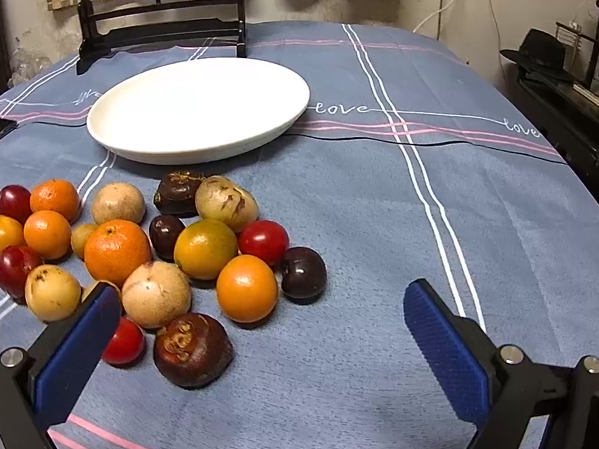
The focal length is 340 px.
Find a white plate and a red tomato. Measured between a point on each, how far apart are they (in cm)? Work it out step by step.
White plate: pixel (211, 109), depth ≈ 39.8 cm
Red tomato: pixel (263, 239), depth ≈ 20.6 cm
Offset across the image ≈ 14.0 cm
Depth offset = 39.8 − 20.6 = 19.2 cm
Straight-line distance = √(offset across the image² + depth offset²) = √(14.0² + 19.2²) = 23.8 cm
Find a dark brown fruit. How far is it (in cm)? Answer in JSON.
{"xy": [192, 351], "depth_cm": 15.0}
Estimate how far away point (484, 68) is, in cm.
115.0
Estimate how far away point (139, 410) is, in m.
0.136
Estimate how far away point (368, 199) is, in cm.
26.7
